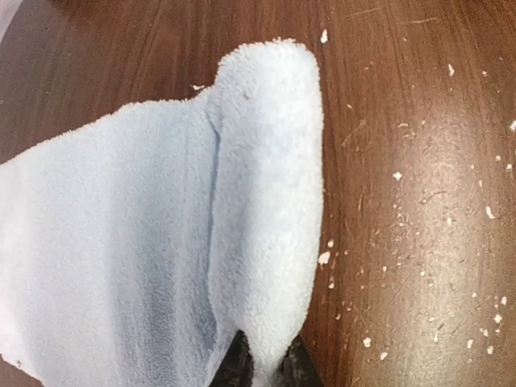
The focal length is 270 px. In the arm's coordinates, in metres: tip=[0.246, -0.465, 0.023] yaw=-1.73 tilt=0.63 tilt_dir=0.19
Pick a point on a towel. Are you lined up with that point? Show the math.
Towel: pixel (160, 226)
Spot straight below the gripper: (267, 342)
Offset right in the image ≈ -0.052 m
Offset up in the image ≈ 0.044 m
Image right, in the arm's axes = (cos(yaw), sin(yaw)) = (cos(-1.73), sin(-1.73)) = (-0.159, -0.987)
Image up, in the arm's axes = (-sin(yaw), cos(yaw)) = (0.987, -0.159)
Move = offset right · image right + offset up · image up = -0.052 · (-0.159, -0.987) + 0.044 · (0.987, -0.159) = (0.052, 0.044) m
Target = tip + move = (0.246, -0.465) + (0.052, 0.044) = (0.298, -0.421) m
Length of the move = √(0.052² + 0.044²) = 0.068 m
Lined up (within 0.02 m)? 0.068 ≥ 0.02, so no
